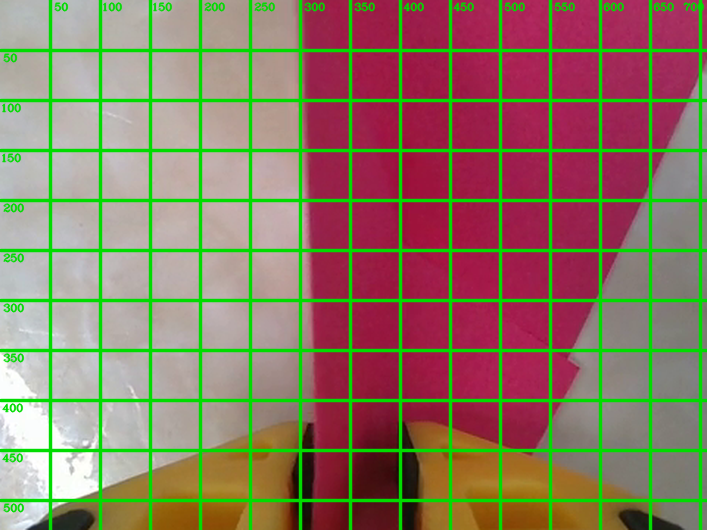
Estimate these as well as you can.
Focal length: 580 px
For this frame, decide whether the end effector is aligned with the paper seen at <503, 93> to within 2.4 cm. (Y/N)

N.

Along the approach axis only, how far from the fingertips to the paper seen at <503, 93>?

~4.9 cm.

